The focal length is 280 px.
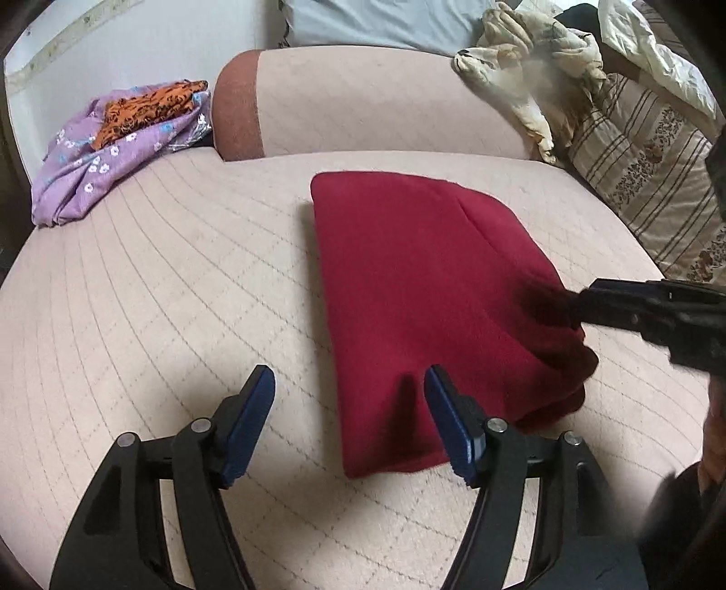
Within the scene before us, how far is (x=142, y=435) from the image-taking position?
137 mm

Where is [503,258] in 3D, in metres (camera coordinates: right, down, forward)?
(0.114, -0.029, 0.184)

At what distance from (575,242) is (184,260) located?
499mm

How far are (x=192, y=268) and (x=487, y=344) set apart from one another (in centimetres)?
25.9

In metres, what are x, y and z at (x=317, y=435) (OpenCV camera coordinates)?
(-0.019, 0.083, 0.154)

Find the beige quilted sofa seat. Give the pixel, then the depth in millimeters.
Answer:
(182, 295), 221 millimeters

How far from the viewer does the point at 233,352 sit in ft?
0.618

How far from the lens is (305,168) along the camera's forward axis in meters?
0.388

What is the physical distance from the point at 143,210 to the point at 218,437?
0.397 meters

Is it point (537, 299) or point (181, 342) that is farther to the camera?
point (181, 342)

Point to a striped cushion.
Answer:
[649,168]

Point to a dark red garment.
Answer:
[418, 295]

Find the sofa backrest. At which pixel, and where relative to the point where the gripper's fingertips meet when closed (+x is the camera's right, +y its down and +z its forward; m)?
[363, 100], offset (0.026, -0.392, 0.287)

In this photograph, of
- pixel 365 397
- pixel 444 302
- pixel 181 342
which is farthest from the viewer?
pixel 181 342

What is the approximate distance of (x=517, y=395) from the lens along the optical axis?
129 mm

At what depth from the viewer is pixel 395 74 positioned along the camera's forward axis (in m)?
0.406

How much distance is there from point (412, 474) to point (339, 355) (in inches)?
3.35

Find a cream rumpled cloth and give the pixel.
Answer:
[531, 73]

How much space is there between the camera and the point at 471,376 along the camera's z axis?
13.5 cm

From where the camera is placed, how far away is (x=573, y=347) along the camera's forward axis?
13.6 cm

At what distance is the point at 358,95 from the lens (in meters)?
0.413
